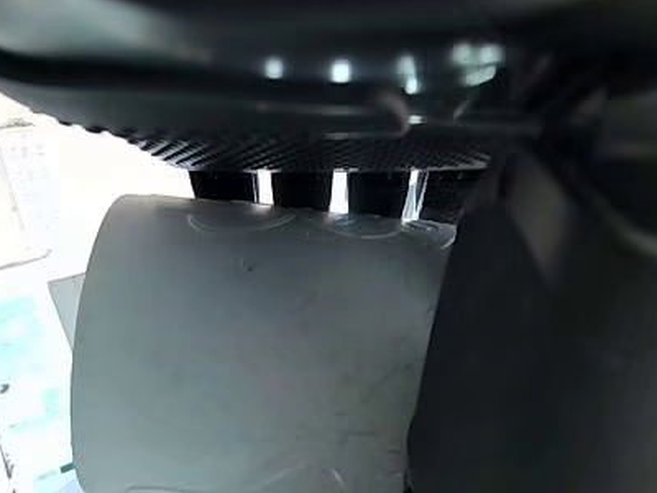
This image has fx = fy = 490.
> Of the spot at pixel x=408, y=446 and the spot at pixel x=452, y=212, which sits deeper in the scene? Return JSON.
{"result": "spot at pixel x=452, y=212"}
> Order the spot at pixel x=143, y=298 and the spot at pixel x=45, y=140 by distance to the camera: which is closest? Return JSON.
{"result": "spot at pixel x=143, y=298"}
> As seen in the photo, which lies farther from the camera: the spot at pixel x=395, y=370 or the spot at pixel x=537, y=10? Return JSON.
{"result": "spot at pixel x=395, y=370"}
